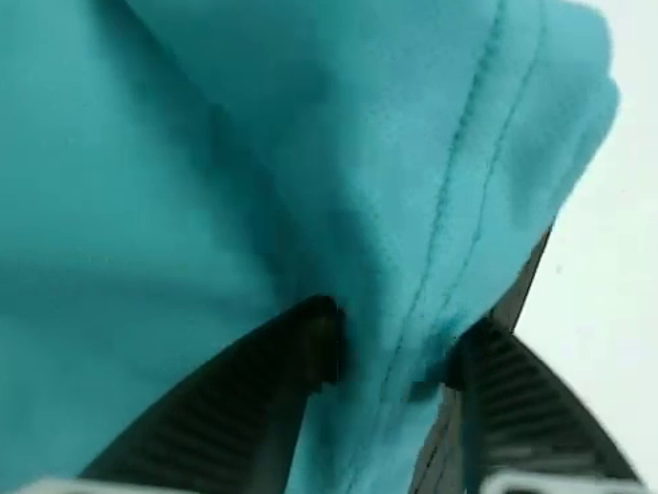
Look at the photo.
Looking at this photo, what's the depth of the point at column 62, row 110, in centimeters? Looking through the camera, the point at column 62, row 110 is about 17.4 centimeters away.
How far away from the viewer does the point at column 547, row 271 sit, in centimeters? The point at column 547, row 271 is at a depth of 25.4 centimeters.
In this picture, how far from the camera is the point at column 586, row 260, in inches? The point at column 586, row 260 lies at roughly 10.1 inches from the camera.
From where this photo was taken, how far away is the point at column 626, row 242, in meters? The distance from the camera to the point at column 626, row 242 is 0.254 meters.
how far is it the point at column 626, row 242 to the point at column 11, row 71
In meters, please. The point at column 626, row 242 and the point at column 11, row 71 are 0.235 meters apart.
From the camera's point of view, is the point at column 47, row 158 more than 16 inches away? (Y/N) N.
